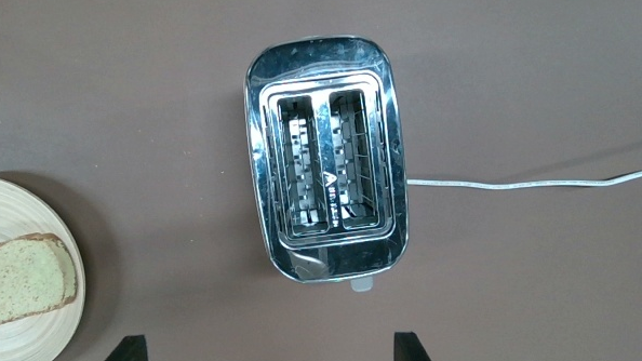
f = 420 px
Given the wrist camera frame, should the end effector be moved up or down to point directly at the toaster at pixel (328, 188)?

up

Quick one: is the toaster at pixel (328, 188) leftward of the tool tip? True or false?

false

From the camera, how far is the toaster at pixel (328, 188)?

0.426 m

